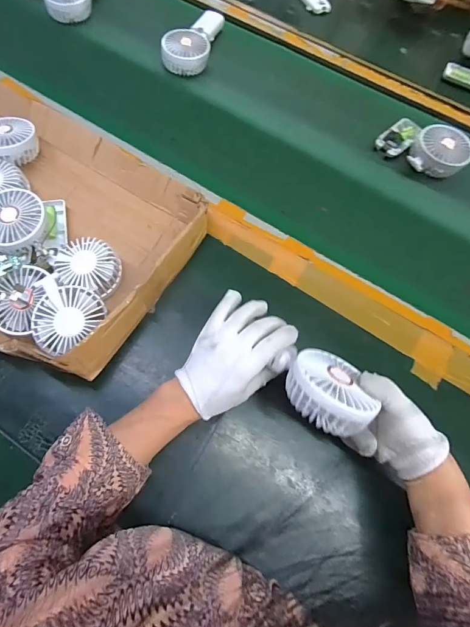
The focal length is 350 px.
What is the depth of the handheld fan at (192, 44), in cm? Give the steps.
Opposite edges: (201, 15), (200, 73)
True size ≈ 11.5 cm
Size in the image = √((201 − 200)² + (73 − 15)²) = 58 px
Depth = focal length × true size ÷ size in the image = 350 × 11.5 ÷ 58 = 69.4 cm
